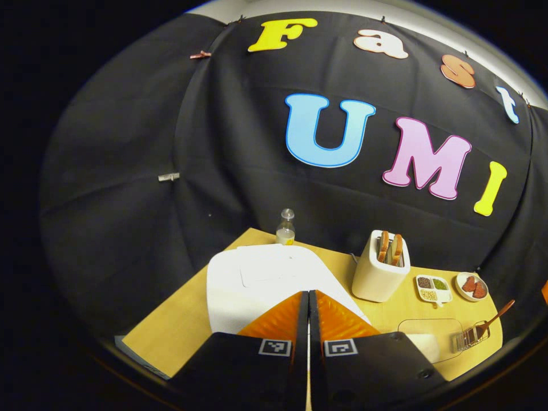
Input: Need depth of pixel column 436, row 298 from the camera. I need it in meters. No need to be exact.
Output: 0.34
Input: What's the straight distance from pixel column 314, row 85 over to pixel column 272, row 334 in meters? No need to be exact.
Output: 0.75
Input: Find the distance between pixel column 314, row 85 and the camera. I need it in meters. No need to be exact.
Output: 0.52
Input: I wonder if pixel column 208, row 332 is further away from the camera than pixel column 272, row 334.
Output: Yes.
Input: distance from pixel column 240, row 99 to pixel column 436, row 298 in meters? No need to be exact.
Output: 1.12
